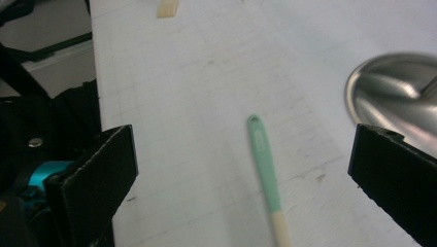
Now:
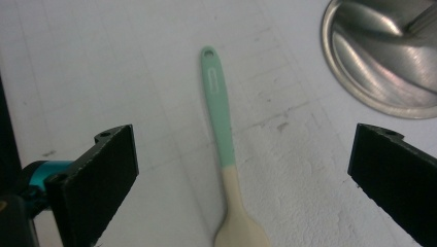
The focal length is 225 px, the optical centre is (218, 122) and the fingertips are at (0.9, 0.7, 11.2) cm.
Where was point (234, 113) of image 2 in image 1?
[278, 167]
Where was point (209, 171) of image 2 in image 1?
[259, 216]
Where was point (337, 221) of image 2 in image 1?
out of view
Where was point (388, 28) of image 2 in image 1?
[405, 92]
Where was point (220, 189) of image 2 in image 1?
[270, 233]
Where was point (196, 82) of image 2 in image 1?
[245, 142]
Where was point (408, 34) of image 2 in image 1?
[424, 97]
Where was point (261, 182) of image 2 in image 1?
[307, 228]
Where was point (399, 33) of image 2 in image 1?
[415, 96]
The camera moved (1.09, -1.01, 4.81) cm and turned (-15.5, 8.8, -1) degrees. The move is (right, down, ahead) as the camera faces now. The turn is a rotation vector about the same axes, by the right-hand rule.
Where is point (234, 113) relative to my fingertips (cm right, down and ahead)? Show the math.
Match in image 1: (278, 167)
Lens distortion: small
Corrected for the turn = (278, 167) rotated by (15.5, -8.8, 1) degrees = (241, 106)
Disparity in x = 241 − 234 = 7 px, too small to triangulate
Estimated depth ≈ 19.1 cm
Right of the camera = (x − centre x) × depth / focal length = (234 − 218) × 19.1 / 225 = 1.4 cm
Down from the camera = (y − centre y) × depth / focal length = (113 − 122) × 19.1 / 225 = -0.8 cm
Offset = (right, down, depth) − fingertips = (1.4, -0.8, 19.1) − (0.9, 0.7, 11.2) = (0.5, -1.5, 7.9) cm
Is that point where the fingertips would close? no
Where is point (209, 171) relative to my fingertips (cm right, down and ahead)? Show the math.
Match in image 1: (259, 216)
Lens distortion: small
Corrected for the turn = (259, 216) rotated by (15.5, -8.8, 1) degrees = (221, 150)
Disparity in y = 150 − 171 = -21 px
Pixels from centre = 150 − 122 = 28 px
Depth = (focal length × move down − pixels from centre × move ahead) / disparity = (225 × (-1.01) − 28 × 4.81) / (-21) = (-227.25 − 134.68) / (-21) = -361.93 / (-21) = 17.2 cm
Right of the camera = (x − centre x) × depth / focal length = (209 − 218) × 17.2 / 225 = -0.7 cm
Down from the camera = (y − centre y) × depth / focal length = (171 − 122) × 17.2 / 225 = 3.7 cm
Offset = (right, down, depth) − fingertips = (-0.7, 3.7, 17.2) − (0.9, 0.7, 11.2) = (-1.6, 3.0, 6.0) cm
Is that point where the fingertips would close? no
